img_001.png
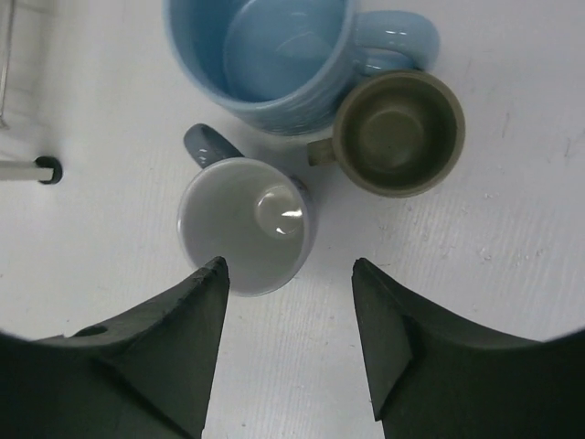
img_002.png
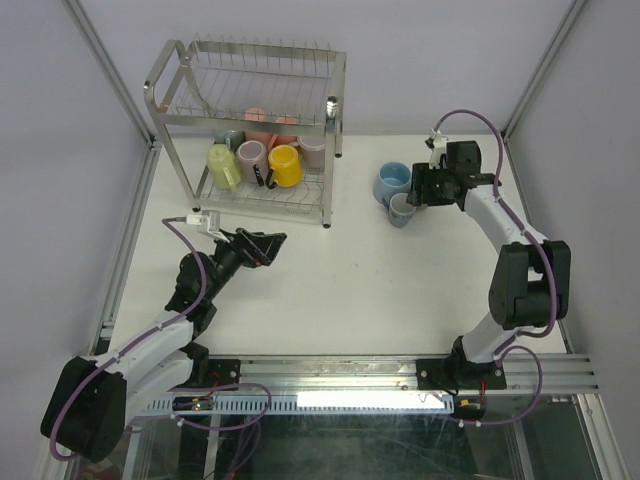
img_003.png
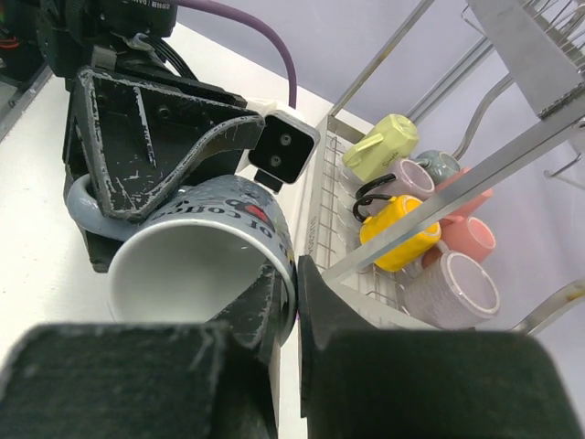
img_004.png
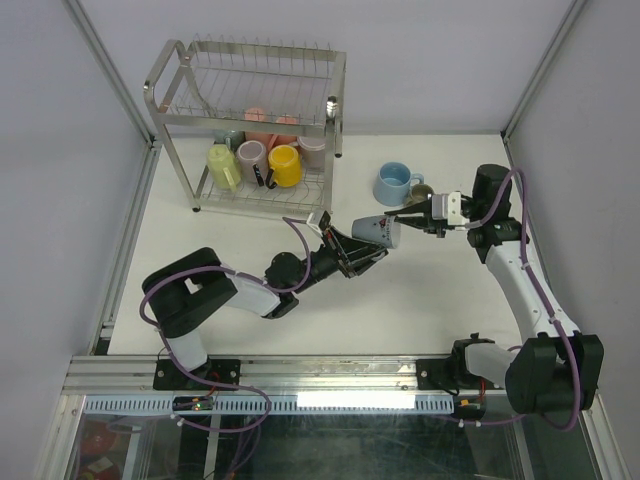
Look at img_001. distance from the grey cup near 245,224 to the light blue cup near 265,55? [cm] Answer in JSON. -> {"answer_cm": 11.6}
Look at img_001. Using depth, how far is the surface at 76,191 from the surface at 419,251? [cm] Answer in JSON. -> {"answer_cm": 27.5}
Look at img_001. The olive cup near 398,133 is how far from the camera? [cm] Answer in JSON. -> {"answer_cm": 22.7}
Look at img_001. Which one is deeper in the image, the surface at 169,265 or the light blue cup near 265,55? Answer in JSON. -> {"answer": "surface at 169,265"}
